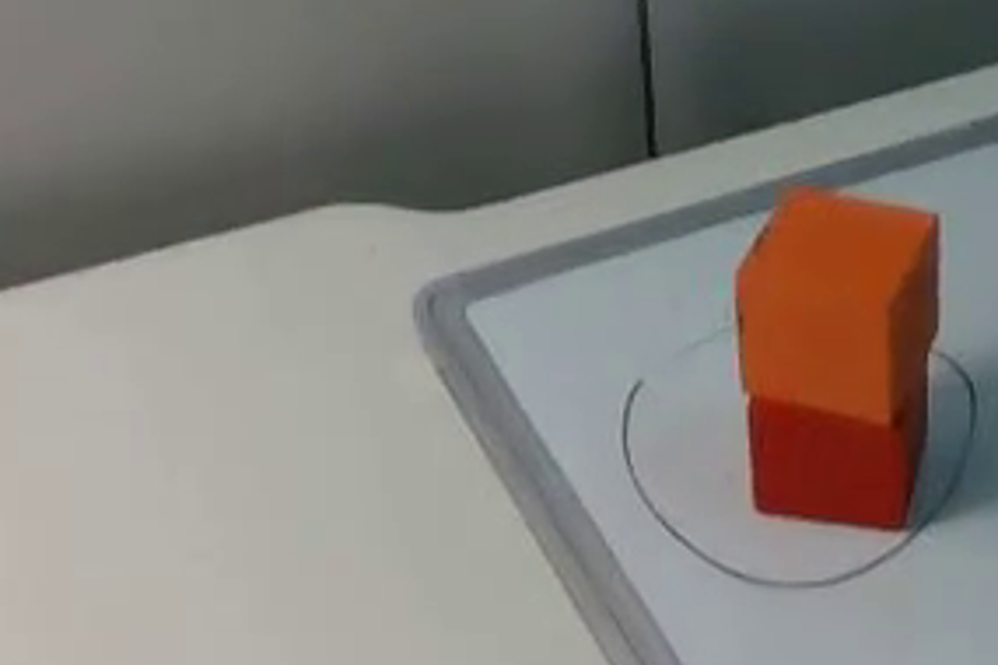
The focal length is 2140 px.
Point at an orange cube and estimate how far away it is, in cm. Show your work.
Position in the image: (842, 267)
Edge pixels: (814, 407), (859, 199)
Size in the image = √((859 - 814)² + (407 - 199)²) = 213 px
True size ≈ 6.6 cm
Distance = focal length · true size / size in the image = 2140 · 6.6 / 213 = 66.3 cm
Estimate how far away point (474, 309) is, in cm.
79.7
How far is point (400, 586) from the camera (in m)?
0.69
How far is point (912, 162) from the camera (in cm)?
85.9
